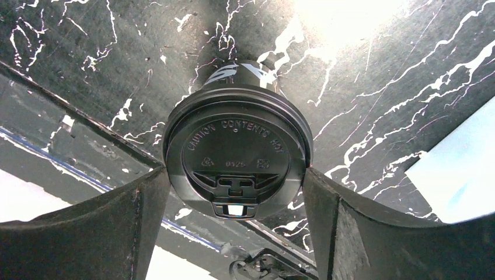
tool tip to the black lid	28 mm
